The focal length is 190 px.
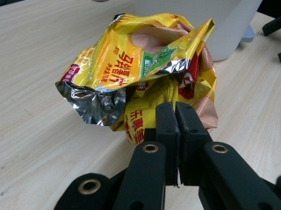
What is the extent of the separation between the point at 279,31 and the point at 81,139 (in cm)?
46.7

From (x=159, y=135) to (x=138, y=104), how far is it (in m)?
0.07

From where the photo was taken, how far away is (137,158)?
65 millimetres

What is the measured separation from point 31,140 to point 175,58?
0.598 feet

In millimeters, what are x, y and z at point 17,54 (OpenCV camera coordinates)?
(-184, -76, 302)

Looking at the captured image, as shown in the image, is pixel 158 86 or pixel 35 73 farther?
pixel 35 73

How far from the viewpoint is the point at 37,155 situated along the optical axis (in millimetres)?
203

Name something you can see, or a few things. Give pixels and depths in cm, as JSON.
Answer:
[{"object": "crumpled yellow snack bag", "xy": [141, 69], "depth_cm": 13.3}]

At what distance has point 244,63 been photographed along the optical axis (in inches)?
12.69

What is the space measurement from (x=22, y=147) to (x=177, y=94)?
6.86 inches

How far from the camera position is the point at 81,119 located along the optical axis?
233 millimetres

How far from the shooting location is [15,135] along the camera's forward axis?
0.22 m

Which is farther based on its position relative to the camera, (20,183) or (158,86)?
(20,183)

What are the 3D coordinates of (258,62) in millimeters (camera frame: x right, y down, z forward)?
(213, -77, 326)

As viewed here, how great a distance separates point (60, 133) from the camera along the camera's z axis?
0.22 metres

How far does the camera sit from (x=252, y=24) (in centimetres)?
41.6

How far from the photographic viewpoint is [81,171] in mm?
194
